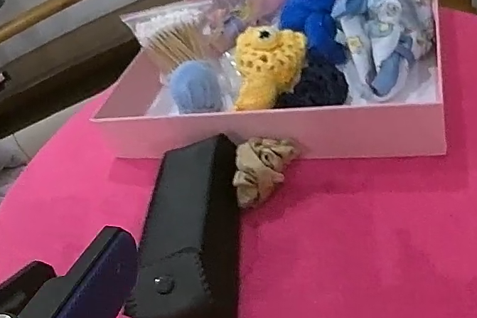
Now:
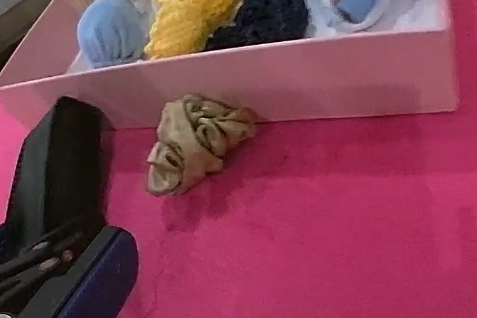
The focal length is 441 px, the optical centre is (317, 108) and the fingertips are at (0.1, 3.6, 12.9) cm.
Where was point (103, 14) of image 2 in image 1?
[193, 74]
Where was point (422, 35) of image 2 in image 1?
[425, 105]
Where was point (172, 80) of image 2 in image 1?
[248, 126]
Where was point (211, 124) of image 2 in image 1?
[277, 158]
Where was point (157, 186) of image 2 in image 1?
[242, 200]
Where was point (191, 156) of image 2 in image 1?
[268, 177]
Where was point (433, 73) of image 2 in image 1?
[431, 130]
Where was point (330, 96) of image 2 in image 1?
[363, 142]
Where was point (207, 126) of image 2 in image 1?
[281, 158]
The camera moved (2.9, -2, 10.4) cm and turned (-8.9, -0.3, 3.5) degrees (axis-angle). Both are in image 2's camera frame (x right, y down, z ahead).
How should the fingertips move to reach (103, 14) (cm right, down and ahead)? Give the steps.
Match in image 1: (193, 74)
Lens distortion: too large to triangulate
Depth ≈ 24.8 cm
Right of the camera ≈ -13.4 cm
Down from the camera ≈ -5.9 cm
Offset = (right, down, depth) - fingertips = (-13.4, -5.9, 24.8) - (0.1, 3.6, 12.9) = (-13.5, -9.5, 11.9) cm
Would closing now pinch that exact spot? no
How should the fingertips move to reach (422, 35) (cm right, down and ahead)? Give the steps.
Match in image 1: (425, 105)
Lens distortion: small
With the camera's turn undone = (425, 105) rotated by (8.9, 0.3, -3.5) degrees = (427, 29)
Disparity in y = 29 - 35 = -6 px, too small to triangulate
Depth ≈ 15.3 cm
Right of the camera ≈ 3.8 cm
Down from the camera ≈ -2.6 cm
Offset = (right, down, depth) - fingertips = (3.8, -2.6, 15.3) - (0.1, 3.6, 12.9) = (3.7, -6.2, 2.4) cm
Would closing now pinch that exact spot? no
